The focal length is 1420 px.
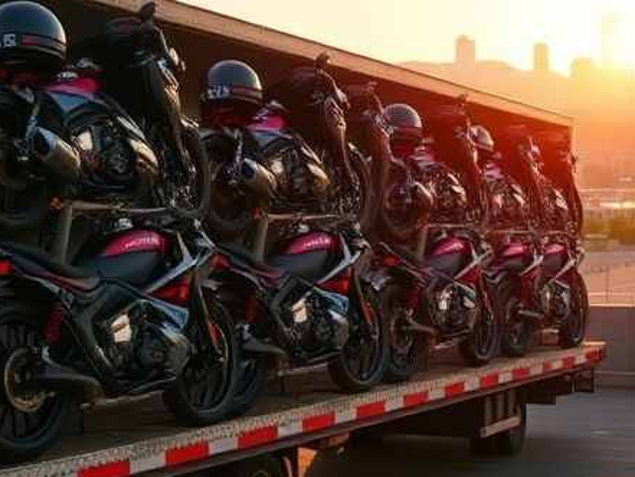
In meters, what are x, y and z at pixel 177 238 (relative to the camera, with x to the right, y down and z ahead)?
(-0.84, 0.00, 8.55)

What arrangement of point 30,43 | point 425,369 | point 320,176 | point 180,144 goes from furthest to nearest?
point 425,369, point 320,176, point 180,144, point 30,43

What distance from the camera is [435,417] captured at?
1308 centimetres

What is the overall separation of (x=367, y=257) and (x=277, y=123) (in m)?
1.43

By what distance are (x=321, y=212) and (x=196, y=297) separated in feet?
8.47

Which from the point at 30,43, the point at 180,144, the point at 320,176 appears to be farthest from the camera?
the point at 320,176

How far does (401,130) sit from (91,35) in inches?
165

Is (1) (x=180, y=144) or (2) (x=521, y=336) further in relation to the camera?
(2) (x=521, y=336)

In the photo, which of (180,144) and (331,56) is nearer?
(180,144)

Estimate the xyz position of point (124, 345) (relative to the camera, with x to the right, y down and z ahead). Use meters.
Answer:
(-1.04, 0.58, 7.71)

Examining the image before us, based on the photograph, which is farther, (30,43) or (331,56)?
(331,56)

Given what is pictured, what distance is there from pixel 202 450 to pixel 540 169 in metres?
8.89

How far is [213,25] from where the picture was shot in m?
9.28

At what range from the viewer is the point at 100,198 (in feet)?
26.8

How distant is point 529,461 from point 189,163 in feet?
20.2

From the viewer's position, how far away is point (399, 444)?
14897mm

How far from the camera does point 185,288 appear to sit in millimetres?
8415

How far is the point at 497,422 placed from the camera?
13406 mm

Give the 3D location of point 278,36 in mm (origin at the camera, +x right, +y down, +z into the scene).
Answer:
(-276, -1432, 10122)

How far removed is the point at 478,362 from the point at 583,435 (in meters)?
3.02

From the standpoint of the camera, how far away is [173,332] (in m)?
8.12

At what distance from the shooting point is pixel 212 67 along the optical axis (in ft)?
33.6

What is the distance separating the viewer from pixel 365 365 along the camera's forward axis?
36.0 feet
